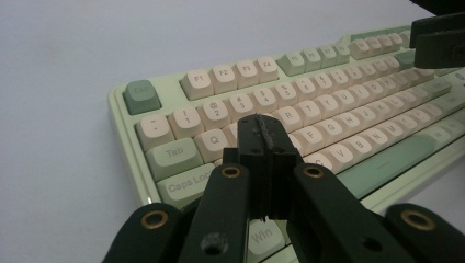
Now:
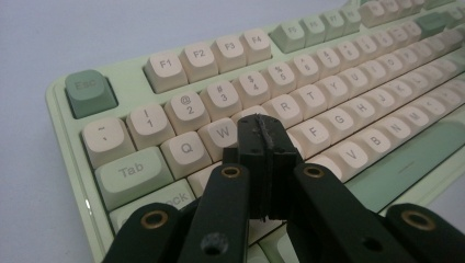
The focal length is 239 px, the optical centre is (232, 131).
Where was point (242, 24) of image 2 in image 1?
[253, 53]
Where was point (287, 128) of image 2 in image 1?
[290, 132]
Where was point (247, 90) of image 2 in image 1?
[259, 101]
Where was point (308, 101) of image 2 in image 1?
[307, 112]
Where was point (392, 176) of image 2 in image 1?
[372, 171]
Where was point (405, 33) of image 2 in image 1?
[386, 65]
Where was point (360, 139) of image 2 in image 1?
[347, 143]
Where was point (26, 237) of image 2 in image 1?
[85, 204]
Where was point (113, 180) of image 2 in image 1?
[162, 157]
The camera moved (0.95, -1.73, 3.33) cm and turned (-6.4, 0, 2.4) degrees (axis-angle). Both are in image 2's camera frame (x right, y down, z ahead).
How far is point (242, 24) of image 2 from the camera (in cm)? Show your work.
In image 1: (253, 53)
Lens distortion: small
With the camera's turn undone = (253, 53) rotated by (6.4, 0, -2.4) degrees = (250, 21)
Parallax in x = 250 − 242 = 8 px, too small to triangulate
Depth by eye ≈ 21.4 cm
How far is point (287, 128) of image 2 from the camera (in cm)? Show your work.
In image 1: (290, 132)
Lens distortion: small
With the camera's turn undone = (290, 132) rotated by (6.4, 0, -2.4) degrees = (290, 103)
Parallax in y = 103 − 128 = -25 px
Pixels from centre = 103 − 131 = -28 px
Depth = (focal length × move down − pixels from centre × move ahead) / parallax = (239 × (-1.73) − (-28) × 3.33) / (-25) = (-413.47 − (-93.24)) / (-25) = -320.23 / (-25) = 12.8 cm
